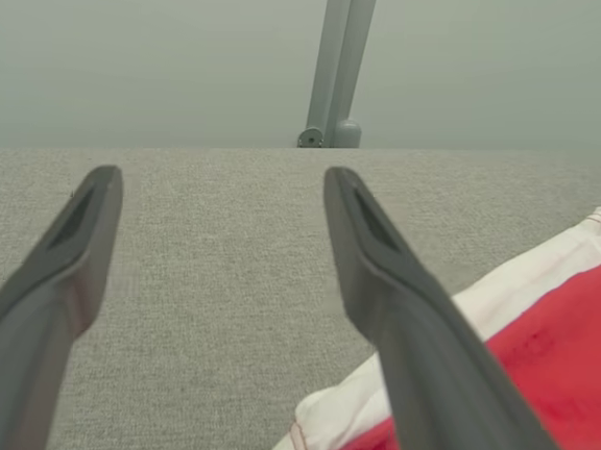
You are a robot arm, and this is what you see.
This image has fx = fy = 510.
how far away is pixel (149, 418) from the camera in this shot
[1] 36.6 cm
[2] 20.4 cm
[2]
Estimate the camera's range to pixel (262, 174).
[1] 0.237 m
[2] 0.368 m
[2]
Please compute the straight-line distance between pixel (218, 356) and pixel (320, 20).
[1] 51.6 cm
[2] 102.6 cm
[1]
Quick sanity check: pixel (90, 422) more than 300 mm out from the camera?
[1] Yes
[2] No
[2]
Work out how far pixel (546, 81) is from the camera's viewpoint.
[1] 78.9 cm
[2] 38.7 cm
[1]
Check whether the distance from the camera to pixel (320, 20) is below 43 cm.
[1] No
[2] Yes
[1]
